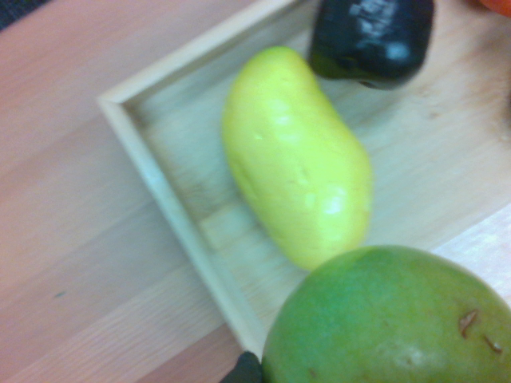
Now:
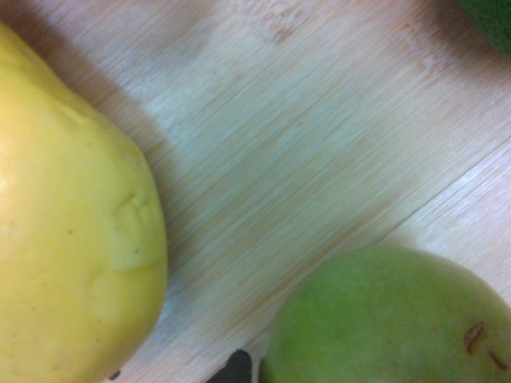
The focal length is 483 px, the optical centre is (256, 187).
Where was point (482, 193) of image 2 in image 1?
out of view
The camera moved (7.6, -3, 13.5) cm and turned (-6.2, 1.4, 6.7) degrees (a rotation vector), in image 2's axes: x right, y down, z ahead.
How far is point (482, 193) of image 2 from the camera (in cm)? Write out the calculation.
In image 1: out of view, so can't triangulate
Estimated depth: about 25.6 cm
